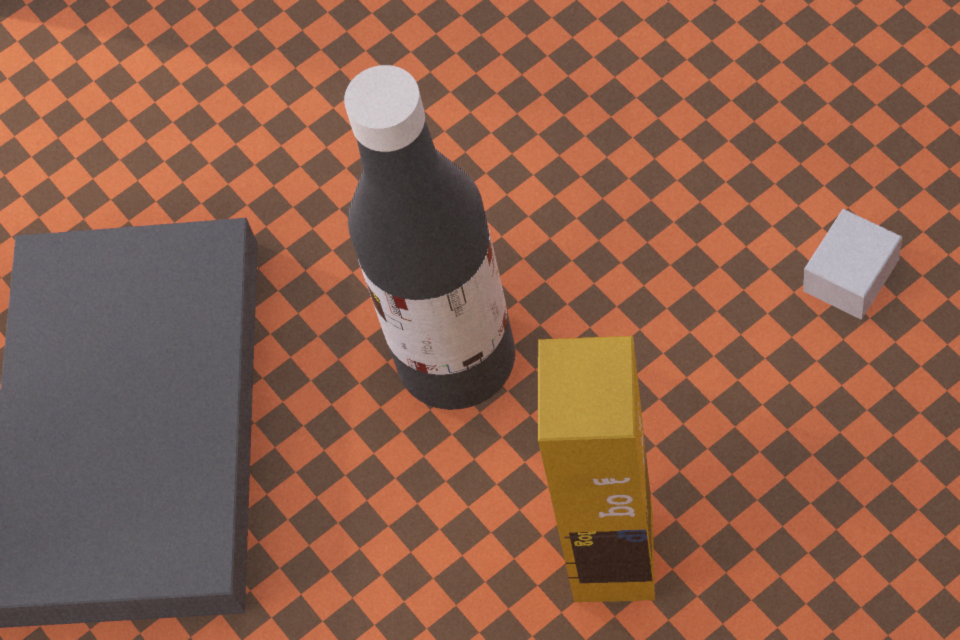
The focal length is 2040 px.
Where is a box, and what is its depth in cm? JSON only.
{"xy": [127, 423], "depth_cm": 98.6}
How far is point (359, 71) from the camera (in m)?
1.10
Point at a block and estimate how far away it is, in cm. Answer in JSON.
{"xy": [852, 264], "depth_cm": 98.5}
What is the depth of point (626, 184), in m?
1.05
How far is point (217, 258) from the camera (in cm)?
102.3
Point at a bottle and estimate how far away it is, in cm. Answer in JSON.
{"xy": [425, 250], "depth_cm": 87.0}
